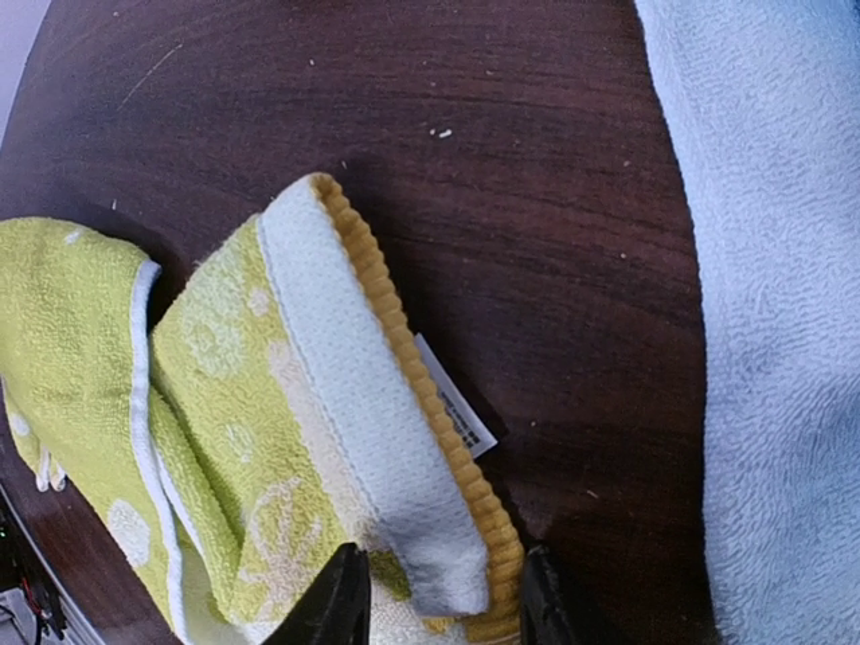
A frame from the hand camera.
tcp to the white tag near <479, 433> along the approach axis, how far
1.7 centimetres
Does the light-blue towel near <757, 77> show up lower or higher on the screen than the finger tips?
higher
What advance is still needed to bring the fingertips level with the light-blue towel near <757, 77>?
1.5 centimetres
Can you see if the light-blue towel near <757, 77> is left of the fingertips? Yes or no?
no
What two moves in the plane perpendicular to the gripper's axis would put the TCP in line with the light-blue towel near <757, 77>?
right by 6.0 centimetres; up by 10.4 centimetres
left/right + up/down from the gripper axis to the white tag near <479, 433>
right by 0.8 centimetres; up by 2.5 centimetres
